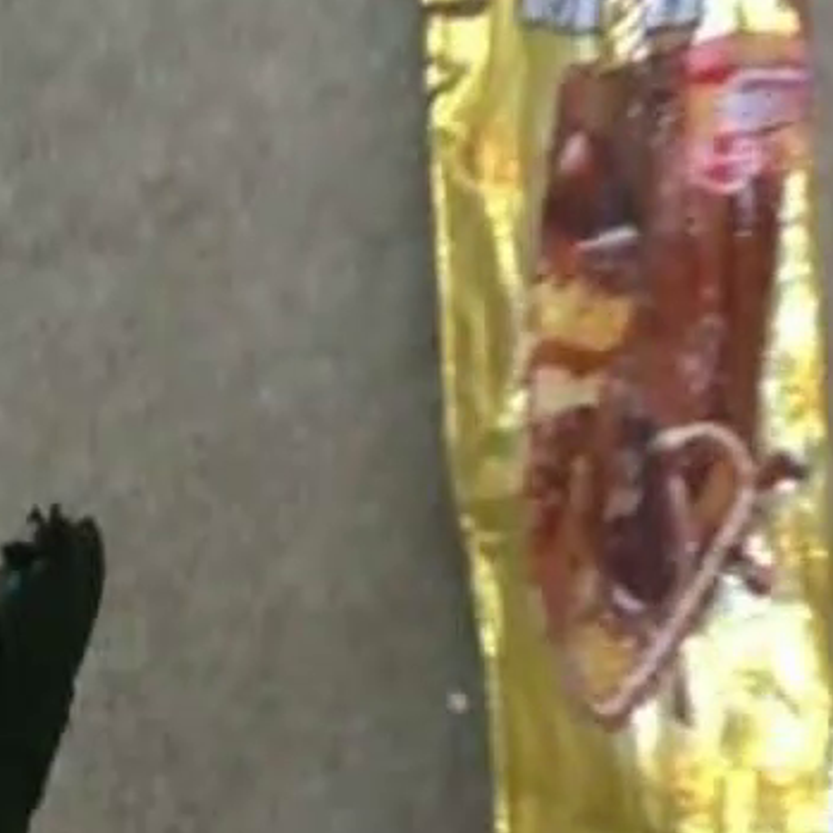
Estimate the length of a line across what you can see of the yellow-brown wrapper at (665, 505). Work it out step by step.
Real size ≈ 6.4 cm
Edges: (460, 520), (829, 494)
Apparent size = √((829 - 460)² + (520 - 494)²) = 370 px
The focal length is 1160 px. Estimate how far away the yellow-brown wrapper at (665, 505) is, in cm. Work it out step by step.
Depth = focal length · real size / apparent size = 1160 · 6.4 / 370 = 20.1 cm
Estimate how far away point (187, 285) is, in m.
0.195
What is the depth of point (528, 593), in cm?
18.8
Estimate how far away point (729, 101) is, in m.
0.209
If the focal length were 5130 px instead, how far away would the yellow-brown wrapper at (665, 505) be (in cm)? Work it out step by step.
Depth = focal length · real size / apparent size = 5130 · 6.4 / 370 = 88.7 cm
